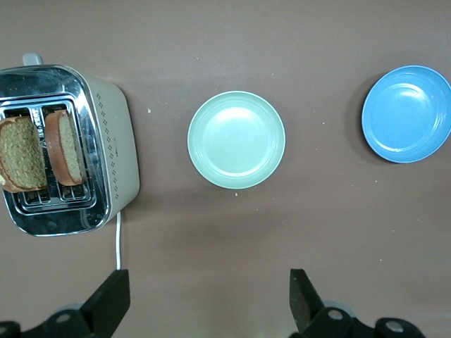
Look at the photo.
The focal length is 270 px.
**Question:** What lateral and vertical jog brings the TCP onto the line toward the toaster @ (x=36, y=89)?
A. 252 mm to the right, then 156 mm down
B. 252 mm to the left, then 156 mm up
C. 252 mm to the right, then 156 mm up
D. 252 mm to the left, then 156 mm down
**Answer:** B

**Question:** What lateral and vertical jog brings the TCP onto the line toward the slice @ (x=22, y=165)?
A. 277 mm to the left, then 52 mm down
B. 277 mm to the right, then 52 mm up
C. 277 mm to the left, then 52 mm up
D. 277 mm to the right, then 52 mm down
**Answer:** C

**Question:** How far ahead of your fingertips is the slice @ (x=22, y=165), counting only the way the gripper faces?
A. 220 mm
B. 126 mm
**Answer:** A

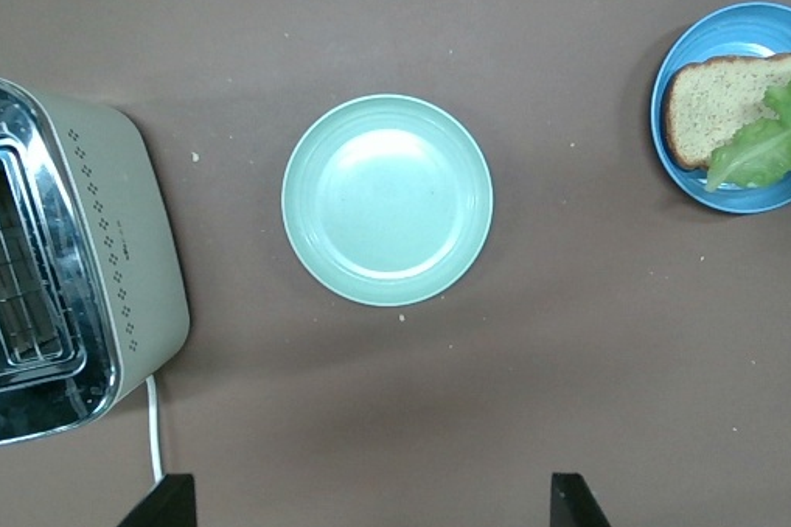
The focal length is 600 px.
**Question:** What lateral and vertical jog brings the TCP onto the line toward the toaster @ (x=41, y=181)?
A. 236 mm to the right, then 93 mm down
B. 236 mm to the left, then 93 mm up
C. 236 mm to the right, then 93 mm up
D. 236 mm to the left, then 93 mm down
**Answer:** B

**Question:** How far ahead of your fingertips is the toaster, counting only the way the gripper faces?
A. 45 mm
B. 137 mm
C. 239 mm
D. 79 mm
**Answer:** C

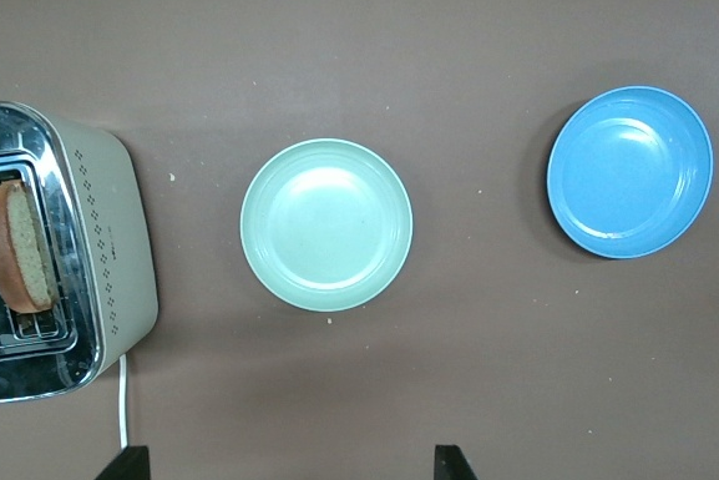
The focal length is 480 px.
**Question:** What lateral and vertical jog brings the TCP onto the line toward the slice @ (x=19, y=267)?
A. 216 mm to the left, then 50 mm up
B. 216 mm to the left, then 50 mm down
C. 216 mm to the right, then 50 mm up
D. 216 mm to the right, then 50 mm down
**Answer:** A

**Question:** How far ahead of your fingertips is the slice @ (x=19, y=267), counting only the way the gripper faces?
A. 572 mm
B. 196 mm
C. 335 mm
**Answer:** B

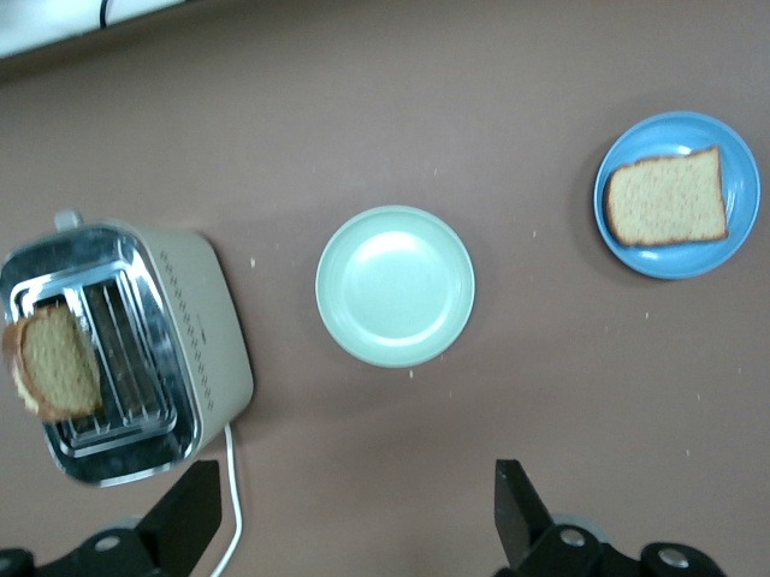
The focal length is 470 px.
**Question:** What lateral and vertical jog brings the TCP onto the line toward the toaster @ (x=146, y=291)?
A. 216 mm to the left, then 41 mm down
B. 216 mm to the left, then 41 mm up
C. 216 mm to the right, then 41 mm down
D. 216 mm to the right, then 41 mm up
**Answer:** B

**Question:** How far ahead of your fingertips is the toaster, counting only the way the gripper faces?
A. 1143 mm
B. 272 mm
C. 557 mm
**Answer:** B

